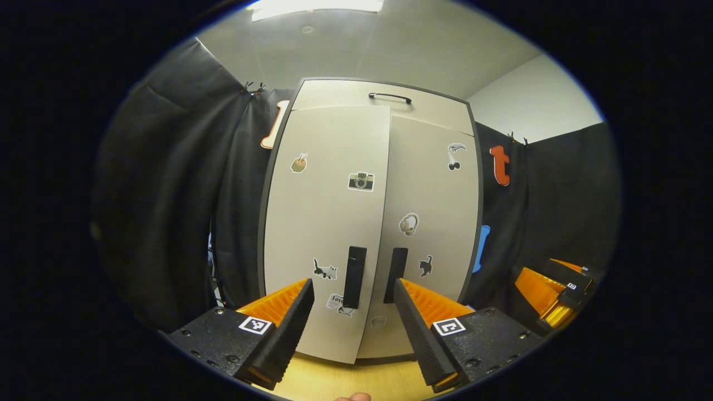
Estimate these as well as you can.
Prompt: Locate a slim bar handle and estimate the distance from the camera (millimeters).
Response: column 390, row 98, 362 mm

